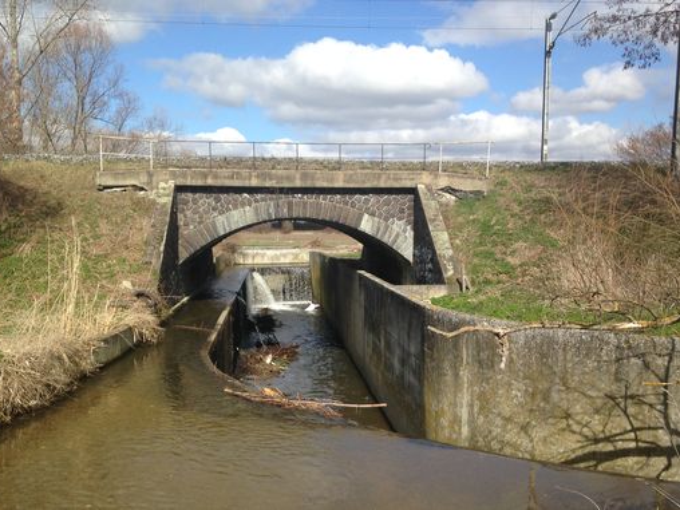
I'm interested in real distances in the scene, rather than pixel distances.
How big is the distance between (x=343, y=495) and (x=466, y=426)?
307 centimetres

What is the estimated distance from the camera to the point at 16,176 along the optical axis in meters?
18.0

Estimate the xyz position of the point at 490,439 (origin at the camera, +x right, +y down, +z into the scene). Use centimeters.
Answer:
(193, 237, 746)

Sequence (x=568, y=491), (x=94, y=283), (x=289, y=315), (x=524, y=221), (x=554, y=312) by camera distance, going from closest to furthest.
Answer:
(x=568, y=491) < (x=554, y=312) < (x=94, y=283) < (x=524, y=221) < (x=289, y=315)

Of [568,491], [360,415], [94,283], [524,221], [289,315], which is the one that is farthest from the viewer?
[289,315]

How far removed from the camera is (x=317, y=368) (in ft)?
53.2

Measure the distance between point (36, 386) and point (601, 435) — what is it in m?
6.91

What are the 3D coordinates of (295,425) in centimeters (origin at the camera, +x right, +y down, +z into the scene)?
(-55, 208, 702)

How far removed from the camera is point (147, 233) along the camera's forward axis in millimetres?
16320

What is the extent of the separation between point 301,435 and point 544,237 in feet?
36.8

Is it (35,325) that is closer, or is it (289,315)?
(35,325)

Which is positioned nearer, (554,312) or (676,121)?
(554,312)

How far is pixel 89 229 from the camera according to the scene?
16.6 m

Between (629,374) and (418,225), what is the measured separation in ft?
35.7

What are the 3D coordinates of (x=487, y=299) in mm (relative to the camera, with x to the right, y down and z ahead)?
(2382, 713, 9377)

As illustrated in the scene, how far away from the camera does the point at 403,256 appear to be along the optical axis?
17.7m

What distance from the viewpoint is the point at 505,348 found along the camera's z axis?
7250 millimetres

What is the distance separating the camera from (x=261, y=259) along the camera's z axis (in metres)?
40.3

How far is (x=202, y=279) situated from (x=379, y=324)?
13.0 metres

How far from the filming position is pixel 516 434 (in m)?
7.27

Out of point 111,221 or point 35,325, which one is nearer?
point 35,325

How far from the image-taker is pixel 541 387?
279 inches

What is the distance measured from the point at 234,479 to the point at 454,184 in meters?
14.1
